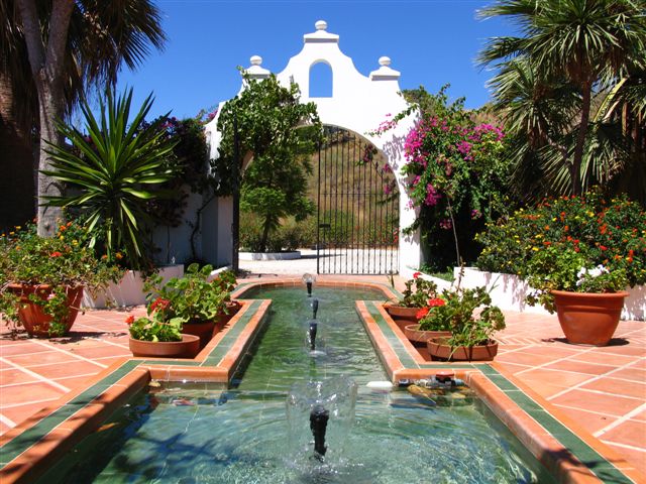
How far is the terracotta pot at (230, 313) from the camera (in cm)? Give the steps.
Edges: (239, 302), (216, 326)
Real span ≈ 36.0 cm
Apparent span = √((239 − 216)² + (326 − 302)²) = 33 px
Focal length ≈ 600 px
Distance from the camera = focal length × real span ÷ apparent span = 600 × 36.0 ÷ 33 = 654.5 cm
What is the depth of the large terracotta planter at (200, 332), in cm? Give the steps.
Edges: (182, 331), (214, 331)
Real span ≈ 28.5 cm
Apparent span = 214 − 182 = 32 px
Distance from the camera = focal length × real span ÷ apparent span = 600 × 28.5 ÷ 32 = 534.4 cm
